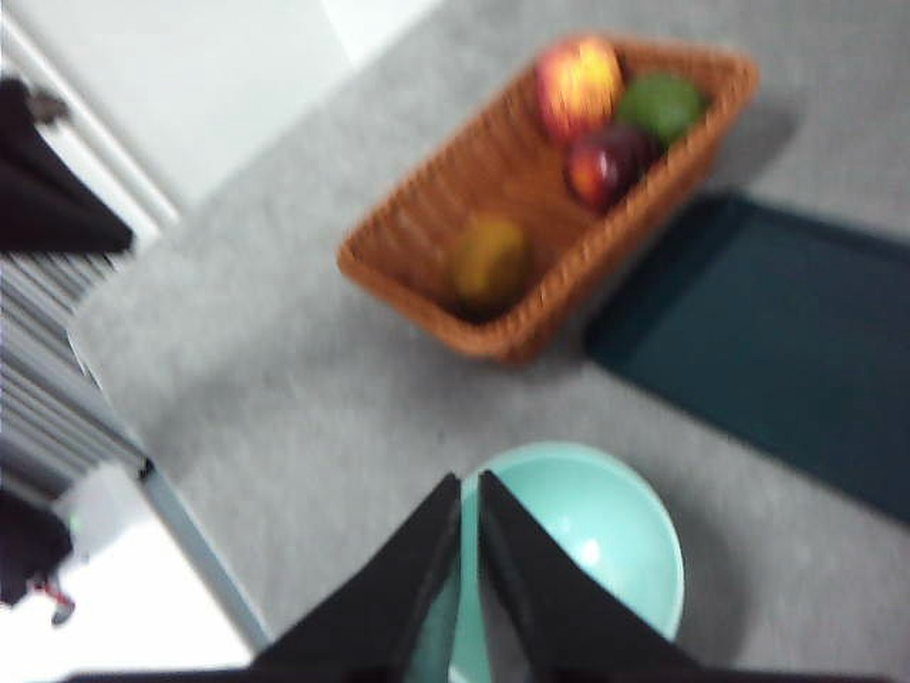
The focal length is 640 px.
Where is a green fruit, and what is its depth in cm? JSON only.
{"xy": [661, 104], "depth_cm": 45.5}
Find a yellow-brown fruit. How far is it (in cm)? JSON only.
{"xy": [491, 262], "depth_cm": 44.2}
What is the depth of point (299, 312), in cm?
55.7
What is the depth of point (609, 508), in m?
0.33
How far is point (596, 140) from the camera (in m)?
0.45
